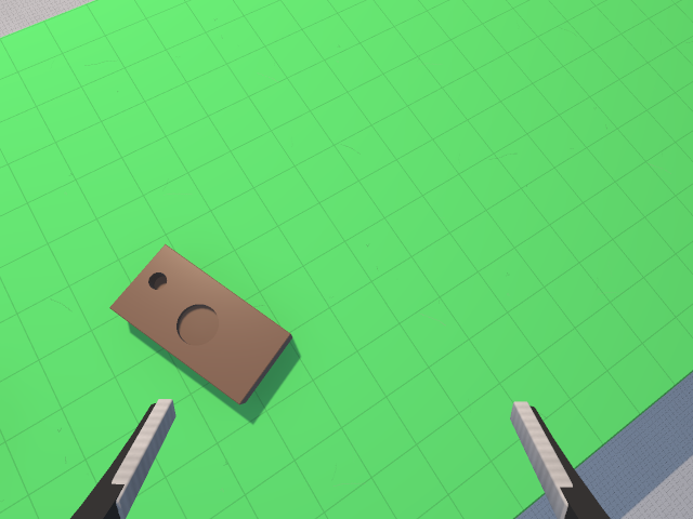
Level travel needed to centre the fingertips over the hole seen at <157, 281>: 133 mm
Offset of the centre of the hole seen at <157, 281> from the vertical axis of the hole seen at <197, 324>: 40 mm
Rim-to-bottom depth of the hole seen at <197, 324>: 5 mm
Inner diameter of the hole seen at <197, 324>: 26 mm
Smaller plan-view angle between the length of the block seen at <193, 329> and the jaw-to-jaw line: 34 deg
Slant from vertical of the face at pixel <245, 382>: 89 deg
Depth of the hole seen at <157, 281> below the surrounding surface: 11 mm
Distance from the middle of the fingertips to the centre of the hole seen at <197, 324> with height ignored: 94 mm
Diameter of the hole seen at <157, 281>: 12 mm
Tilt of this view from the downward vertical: 16 deg
